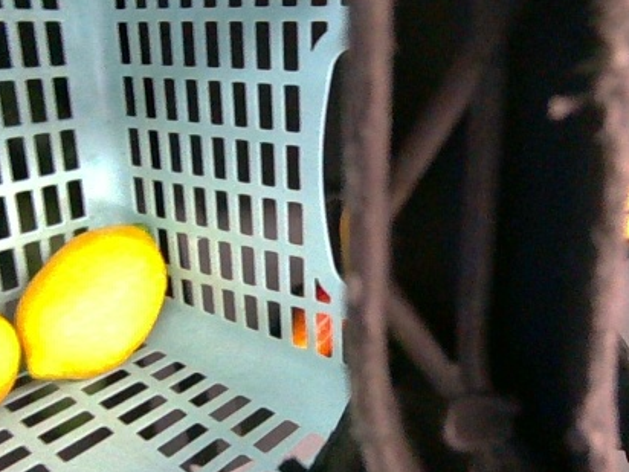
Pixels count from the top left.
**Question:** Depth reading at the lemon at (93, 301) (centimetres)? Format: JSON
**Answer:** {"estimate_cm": 29.8}

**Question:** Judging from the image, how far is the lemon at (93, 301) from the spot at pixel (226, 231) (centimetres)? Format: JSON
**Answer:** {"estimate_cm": 7.0}

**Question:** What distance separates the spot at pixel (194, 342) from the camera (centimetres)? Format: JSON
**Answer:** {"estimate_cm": 33.4}

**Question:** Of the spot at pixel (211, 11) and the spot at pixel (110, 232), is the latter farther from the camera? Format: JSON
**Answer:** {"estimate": true}

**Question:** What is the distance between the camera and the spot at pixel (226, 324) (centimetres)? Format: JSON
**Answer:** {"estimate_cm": 33.3}

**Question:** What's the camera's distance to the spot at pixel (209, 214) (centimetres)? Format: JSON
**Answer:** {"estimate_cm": 31.2}

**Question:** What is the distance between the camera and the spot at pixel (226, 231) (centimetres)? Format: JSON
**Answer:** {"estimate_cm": 31.1}

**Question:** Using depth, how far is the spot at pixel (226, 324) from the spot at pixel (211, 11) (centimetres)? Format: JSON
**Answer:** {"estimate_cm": 15.9}

